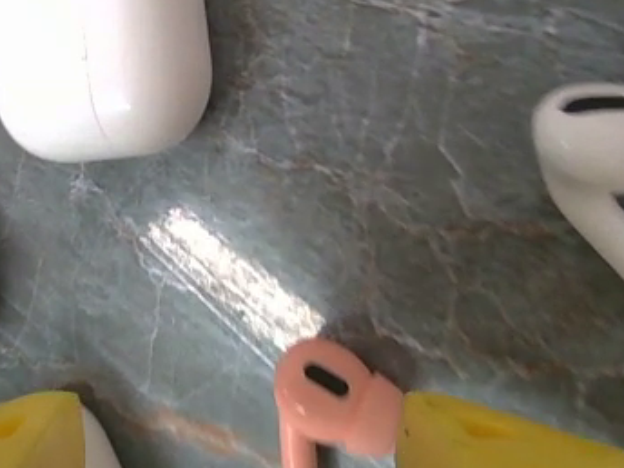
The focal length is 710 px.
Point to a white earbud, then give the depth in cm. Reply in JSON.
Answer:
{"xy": [621, 164], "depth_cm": 9.2}

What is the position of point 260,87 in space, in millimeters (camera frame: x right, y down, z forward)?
(-9, -26, 122)

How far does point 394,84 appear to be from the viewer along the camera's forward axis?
0.113m

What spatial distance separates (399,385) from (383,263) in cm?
2.0

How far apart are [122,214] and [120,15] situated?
43mm

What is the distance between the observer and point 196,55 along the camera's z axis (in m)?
0.115

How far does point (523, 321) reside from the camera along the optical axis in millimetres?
113

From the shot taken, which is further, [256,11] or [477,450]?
[256,11]

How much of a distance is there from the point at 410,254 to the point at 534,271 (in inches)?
0.73

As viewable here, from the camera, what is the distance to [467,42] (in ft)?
0.353

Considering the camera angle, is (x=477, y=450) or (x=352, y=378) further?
(x=352, y=378)

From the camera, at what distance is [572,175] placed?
9.6 centimetres

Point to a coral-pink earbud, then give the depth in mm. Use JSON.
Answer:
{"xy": [325, 418], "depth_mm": 115}

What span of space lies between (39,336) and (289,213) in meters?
0.069

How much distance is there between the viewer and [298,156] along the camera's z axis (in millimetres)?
122

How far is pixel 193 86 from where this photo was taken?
11.5 cm

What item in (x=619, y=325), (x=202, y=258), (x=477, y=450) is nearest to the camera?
(x=477, y=450)

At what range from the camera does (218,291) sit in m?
0.133

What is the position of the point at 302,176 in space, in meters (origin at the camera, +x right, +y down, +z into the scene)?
(-0.002, -0.010, 0.122)
